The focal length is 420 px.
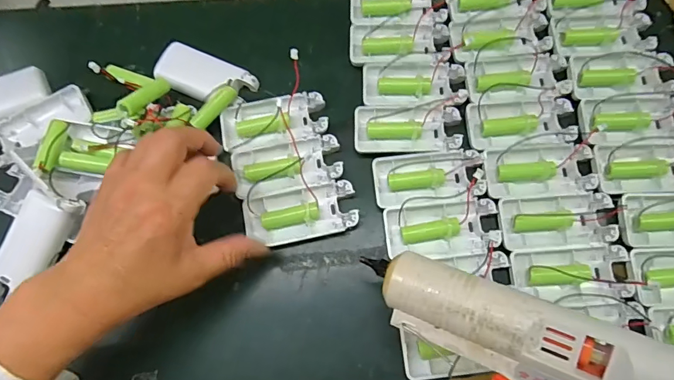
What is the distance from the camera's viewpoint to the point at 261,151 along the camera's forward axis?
15.21 inches

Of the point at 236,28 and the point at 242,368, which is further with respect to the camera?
the point at 236,28

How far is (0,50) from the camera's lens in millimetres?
452

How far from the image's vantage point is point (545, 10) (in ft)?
1.307

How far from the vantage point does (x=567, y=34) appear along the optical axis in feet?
1.291

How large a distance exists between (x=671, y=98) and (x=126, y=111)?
1.550 ft

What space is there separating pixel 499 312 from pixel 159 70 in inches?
14.35

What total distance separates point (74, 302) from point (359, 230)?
0.684 feet

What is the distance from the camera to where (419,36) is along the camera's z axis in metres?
0.409

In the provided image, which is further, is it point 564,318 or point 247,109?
point 247,109

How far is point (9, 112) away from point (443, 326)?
431 millimetres

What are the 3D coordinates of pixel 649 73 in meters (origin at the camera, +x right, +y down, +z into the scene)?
(0.289, -0.107, 0.373)

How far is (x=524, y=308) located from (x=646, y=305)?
6.20 inches

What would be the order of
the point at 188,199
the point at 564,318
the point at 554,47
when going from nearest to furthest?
the point at 564,318 → the point at 188,199 → the point at 554,47

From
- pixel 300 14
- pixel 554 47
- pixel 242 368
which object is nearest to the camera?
pixel 242 368

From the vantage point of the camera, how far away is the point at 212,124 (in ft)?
1.296

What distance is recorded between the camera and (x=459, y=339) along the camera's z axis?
0.259 metres

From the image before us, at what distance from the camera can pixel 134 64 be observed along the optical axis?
0.431m

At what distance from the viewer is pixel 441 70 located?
1.300ft

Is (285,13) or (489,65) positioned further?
(285,13)

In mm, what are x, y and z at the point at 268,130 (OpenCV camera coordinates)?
(-62, -54, 391)

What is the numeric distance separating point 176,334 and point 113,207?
12.9cm

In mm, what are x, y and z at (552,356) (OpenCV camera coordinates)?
(121, 93, 231)
